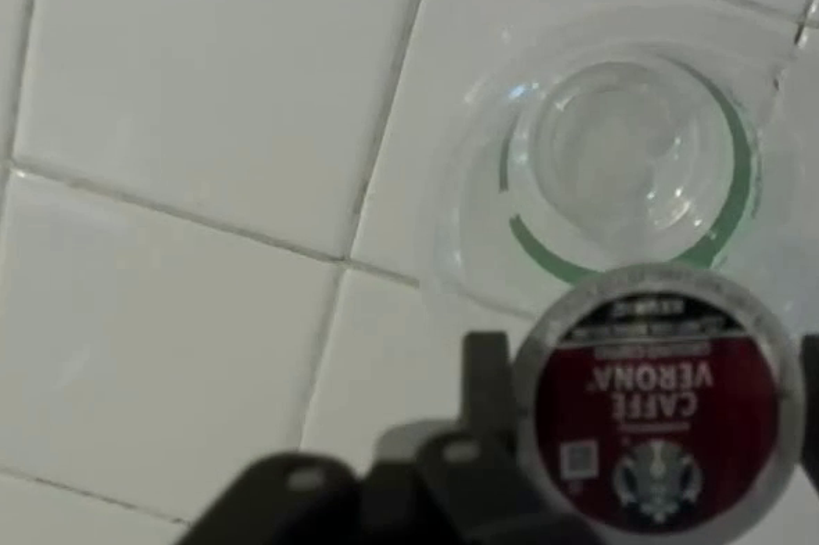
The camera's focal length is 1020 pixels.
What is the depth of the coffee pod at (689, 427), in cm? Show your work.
Physical size: about 5.0 cm
Edge pixels: (544, 312), (777, 497)
Size in the image = sqrt((777 - 544)^2 + (497 - 312)^2) = 298 px
Distance from the camera = focal length * physical size / size in the image = 1020 * 5.0 / 298 = 17.1 cm
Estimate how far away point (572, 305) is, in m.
0.173
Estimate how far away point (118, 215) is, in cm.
33.3
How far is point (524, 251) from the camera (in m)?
0.329
